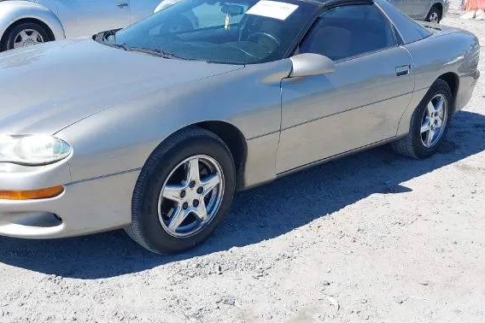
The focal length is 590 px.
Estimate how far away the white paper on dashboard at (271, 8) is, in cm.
421.5
